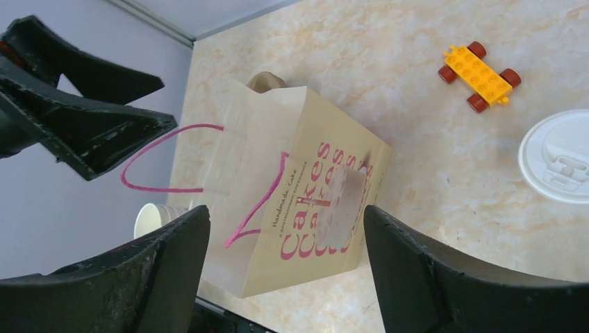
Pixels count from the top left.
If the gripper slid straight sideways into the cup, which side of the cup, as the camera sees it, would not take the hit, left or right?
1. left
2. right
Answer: 1.
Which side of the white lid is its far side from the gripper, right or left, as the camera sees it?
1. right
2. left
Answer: 1.
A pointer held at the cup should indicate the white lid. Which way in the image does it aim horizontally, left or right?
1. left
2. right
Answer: 2.
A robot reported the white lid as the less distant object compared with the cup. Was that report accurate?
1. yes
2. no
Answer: 1.
